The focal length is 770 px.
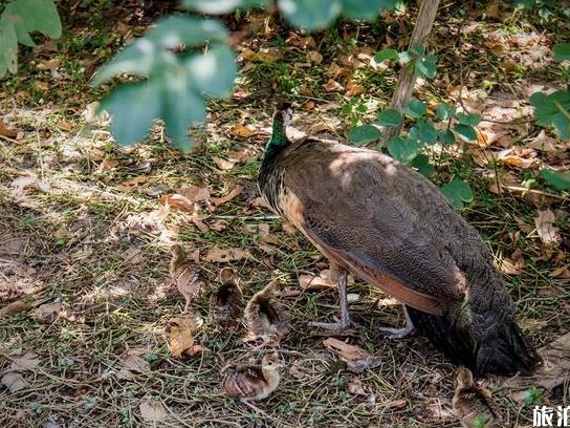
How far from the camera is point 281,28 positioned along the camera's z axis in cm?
585

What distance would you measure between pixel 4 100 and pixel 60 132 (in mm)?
674

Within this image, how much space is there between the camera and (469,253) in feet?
10.9

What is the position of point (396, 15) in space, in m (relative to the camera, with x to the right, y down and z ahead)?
(0.85, -1.51, 5.87)

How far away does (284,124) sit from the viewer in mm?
4063

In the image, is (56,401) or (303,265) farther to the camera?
(303,265)

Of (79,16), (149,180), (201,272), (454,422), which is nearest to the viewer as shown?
(454,422)

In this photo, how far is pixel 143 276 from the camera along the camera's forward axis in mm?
4001

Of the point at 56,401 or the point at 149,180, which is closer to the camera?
the point at 56,401

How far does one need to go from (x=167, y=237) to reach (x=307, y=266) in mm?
796

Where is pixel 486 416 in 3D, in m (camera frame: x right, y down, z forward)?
(0.78, 0.78, 2.98)

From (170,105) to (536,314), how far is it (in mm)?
3318

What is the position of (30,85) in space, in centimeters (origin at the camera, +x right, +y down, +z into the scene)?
(-183, -93, 559)

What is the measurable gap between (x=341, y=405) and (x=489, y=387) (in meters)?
0.65

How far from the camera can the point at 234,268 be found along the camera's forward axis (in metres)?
4.06

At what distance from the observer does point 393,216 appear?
3.33 m

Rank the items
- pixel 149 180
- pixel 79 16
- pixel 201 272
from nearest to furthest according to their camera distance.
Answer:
pixel 201 272 < pixel 149 180 < pixel 79 16

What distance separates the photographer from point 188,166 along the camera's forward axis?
15.8 ft

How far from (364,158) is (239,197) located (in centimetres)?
123

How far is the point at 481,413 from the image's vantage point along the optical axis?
3.00 m

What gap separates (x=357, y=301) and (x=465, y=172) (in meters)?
1.19

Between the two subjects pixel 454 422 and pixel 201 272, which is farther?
pixel 201 272

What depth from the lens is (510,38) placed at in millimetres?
5852
